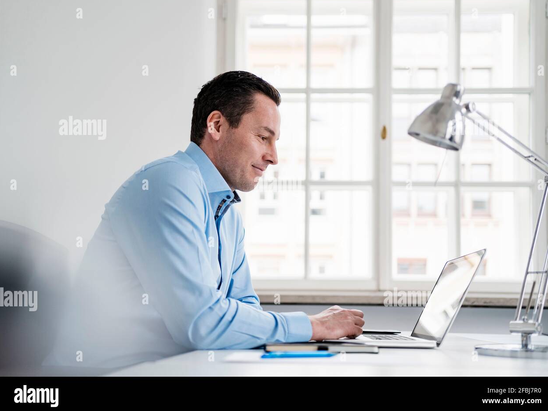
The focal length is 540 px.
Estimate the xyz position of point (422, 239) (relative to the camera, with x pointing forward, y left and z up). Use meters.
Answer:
(15.43, -4.21, -0.96)

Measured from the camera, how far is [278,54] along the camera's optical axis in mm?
17173

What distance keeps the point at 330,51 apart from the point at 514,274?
53.7 ft

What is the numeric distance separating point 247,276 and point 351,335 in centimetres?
52

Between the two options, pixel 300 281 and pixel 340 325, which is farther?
pixel 300 281

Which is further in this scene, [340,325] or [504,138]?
[504,138]

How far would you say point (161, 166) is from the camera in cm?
125

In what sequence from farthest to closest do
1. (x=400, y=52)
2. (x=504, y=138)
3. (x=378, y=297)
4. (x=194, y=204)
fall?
(x=400, y=52) → (x=504, y=138) → (x=378, y=297) → (x=194, y=204)

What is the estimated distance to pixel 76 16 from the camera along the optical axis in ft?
8.42

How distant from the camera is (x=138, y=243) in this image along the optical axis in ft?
3.92

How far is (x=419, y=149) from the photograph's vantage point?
1490 centimetres

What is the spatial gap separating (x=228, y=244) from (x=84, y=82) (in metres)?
1.42

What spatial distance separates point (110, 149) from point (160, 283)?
62.7 inches

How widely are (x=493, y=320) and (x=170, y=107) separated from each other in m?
1.75

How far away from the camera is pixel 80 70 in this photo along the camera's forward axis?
256 centimetres

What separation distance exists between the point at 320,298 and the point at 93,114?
1344mm

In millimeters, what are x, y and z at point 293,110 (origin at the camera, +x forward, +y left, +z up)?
(3152, -112, 551)

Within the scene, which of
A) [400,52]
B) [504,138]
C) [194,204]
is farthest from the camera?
[400,52]

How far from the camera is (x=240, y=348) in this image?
1.09 metres

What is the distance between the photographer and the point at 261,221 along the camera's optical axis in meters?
14.8

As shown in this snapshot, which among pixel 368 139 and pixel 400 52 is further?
pixel 400 52

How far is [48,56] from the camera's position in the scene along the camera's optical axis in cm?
255

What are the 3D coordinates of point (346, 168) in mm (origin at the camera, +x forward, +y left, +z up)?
(13348, -1772, 918)
